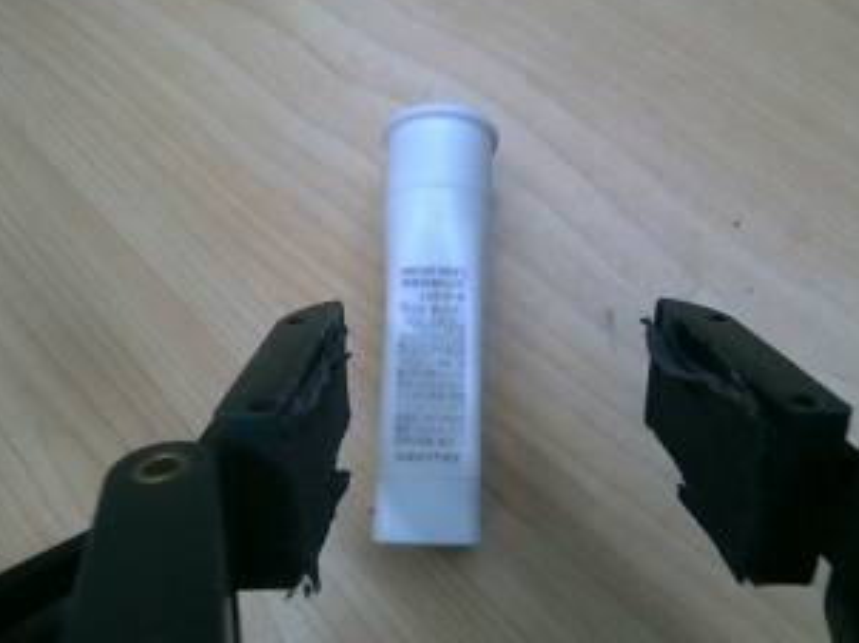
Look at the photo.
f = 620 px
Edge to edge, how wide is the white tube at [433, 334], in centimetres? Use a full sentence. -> The span of the white tube at [433, 334] from edge to edge is 1.9 centimetres.
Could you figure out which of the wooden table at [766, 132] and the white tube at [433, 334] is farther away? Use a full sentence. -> Of the pair the wooden table at [766, 132] and the white tube at [433, 334], the one farther out is the wooden table.
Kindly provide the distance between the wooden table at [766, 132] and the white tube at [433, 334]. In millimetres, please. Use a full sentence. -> From the wooden table at [766, 132] to the white tube at [433, 334] it is 106 millimetres.
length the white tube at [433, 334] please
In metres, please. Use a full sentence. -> Judging from the image, the white tube at [433, 334] is about 0.088 metres long.
